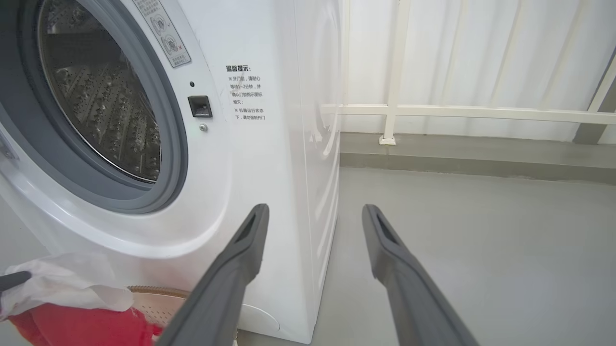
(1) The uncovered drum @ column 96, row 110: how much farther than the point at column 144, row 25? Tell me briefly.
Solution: 33.2 cm.
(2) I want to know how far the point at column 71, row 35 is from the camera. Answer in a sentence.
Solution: I'd say 42.7 cm.
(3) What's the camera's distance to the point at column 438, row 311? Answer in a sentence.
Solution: I'd say 6.1 cm.
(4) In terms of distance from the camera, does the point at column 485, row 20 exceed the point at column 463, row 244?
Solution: Yes.
